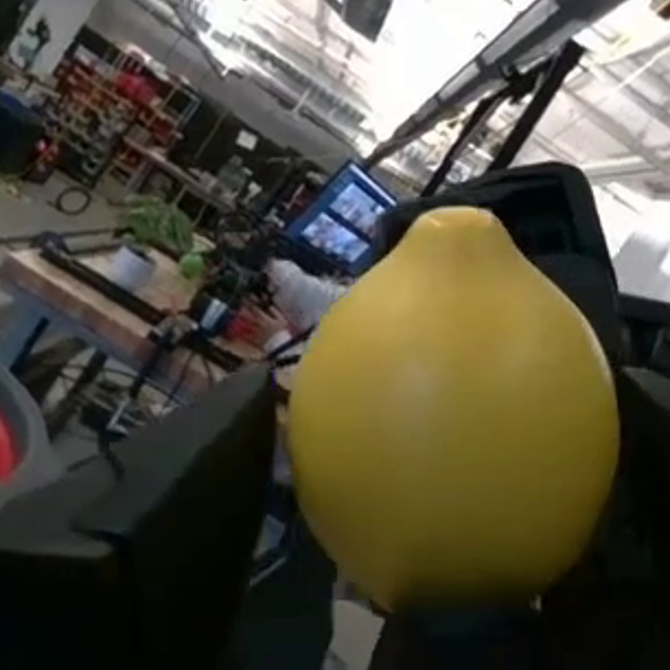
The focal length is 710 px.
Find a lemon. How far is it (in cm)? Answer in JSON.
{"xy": [456, 408], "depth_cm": 8.2}
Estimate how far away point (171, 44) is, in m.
5.52
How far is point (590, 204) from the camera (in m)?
0.19
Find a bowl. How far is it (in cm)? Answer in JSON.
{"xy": [3, 408], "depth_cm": 39.2}
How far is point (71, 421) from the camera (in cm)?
247.3
